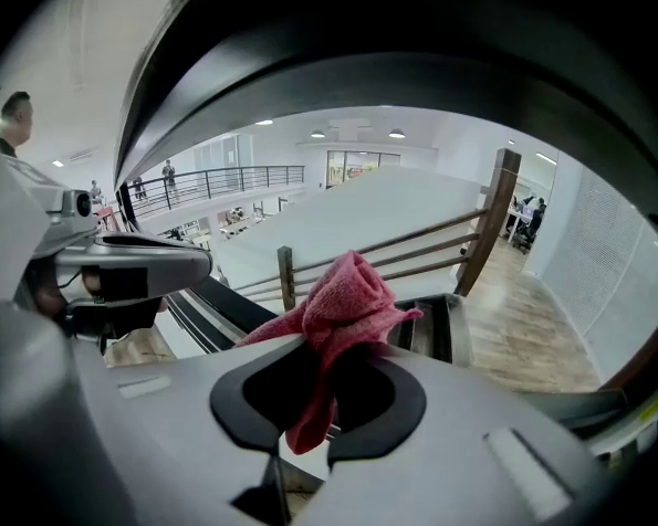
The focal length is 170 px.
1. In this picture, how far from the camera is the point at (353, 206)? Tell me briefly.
About 1.41 metres from the camera.
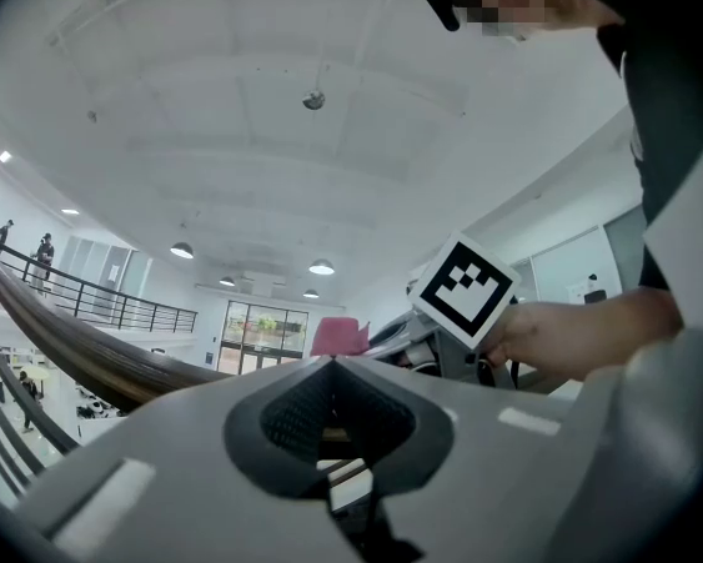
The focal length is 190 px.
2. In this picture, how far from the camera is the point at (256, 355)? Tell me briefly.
About 6.02 metres from the camera.
